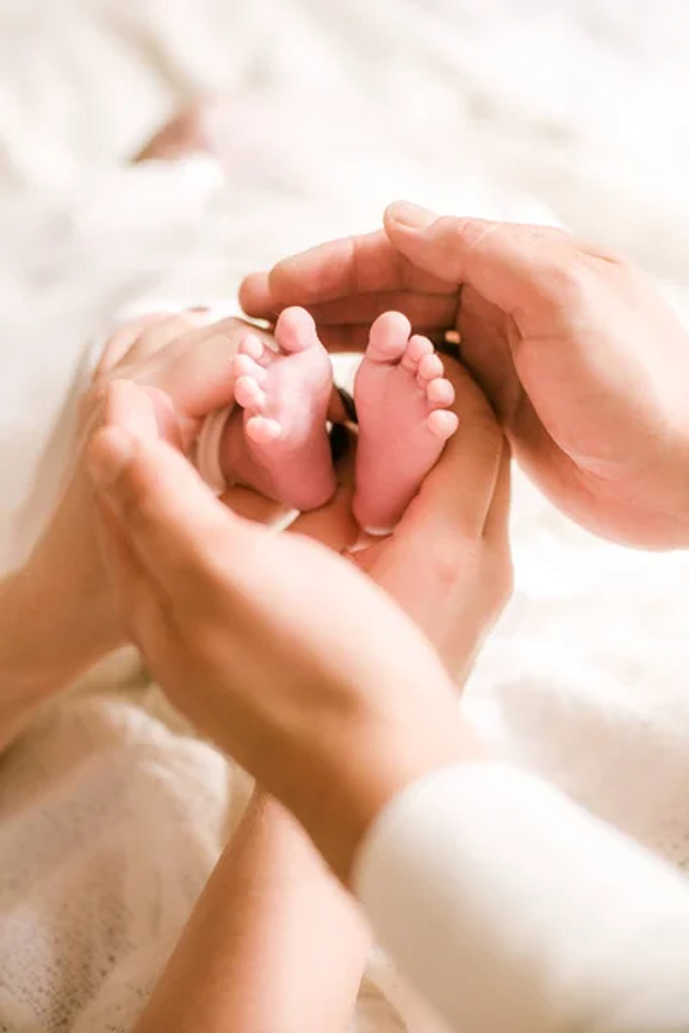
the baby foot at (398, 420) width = 3.4 centimeters.
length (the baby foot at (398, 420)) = 7.3 centimeters.
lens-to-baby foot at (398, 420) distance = 56.7 centimeters.
